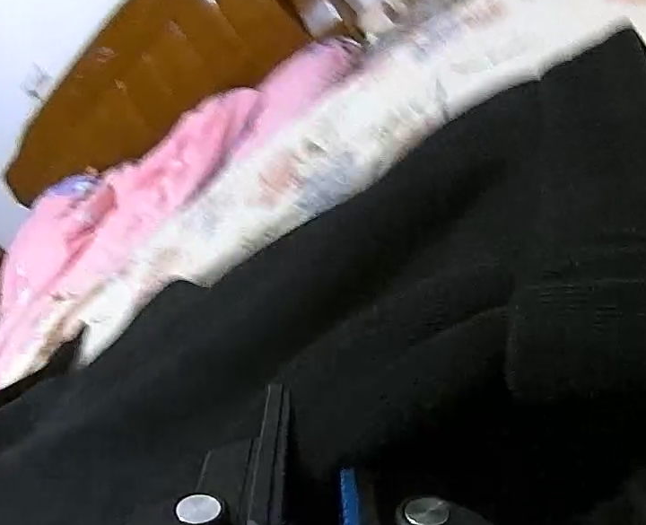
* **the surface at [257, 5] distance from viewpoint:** 5.5 feet
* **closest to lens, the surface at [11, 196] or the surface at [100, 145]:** the surface at [100, 145]
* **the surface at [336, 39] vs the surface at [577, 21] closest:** the surface at [577, 21]
